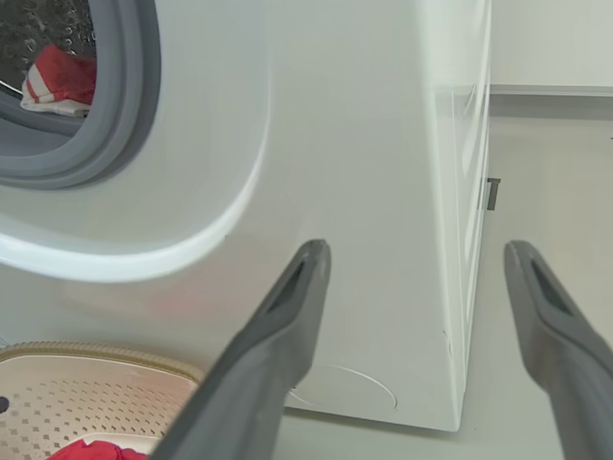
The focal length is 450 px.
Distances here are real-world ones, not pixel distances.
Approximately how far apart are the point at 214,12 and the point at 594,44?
660 millimetres

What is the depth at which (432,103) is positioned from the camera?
0.17m

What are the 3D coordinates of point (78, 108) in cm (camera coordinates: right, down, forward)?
(-17.0, -9.3, 37.0)

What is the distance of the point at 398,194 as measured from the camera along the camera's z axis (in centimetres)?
20.8

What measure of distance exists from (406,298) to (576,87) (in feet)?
2.04

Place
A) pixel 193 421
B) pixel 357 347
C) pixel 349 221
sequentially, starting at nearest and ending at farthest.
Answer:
pixel 193 421
pixel 349 221
pixel 357 347

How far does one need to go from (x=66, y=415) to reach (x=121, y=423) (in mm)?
56

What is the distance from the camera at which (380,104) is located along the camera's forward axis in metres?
0.18

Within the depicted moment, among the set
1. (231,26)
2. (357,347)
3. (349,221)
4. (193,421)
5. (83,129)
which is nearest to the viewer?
(193,421)

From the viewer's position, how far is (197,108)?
9.29 inches

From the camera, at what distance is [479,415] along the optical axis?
41.3cm

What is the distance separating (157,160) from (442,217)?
166 millimetres

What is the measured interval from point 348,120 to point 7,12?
44.5 centimetres

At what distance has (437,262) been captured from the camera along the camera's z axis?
0.23 meters

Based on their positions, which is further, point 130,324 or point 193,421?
point 130,324

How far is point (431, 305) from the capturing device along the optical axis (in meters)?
0.26

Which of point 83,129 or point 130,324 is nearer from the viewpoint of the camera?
point 83,129

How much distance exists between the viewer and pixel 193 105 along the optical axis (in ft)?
0.77

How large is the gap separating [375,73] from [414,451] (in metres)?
0.36

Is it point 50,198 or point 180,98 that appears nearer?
point 180,98

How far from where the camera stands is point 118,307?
384 mm

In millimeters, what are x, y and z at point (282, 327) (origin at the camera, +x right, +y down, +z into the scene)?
(-4, 16, 78)

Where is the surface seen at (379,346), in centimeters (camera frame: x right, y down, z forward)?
(5.1, 8.1, 31.3)
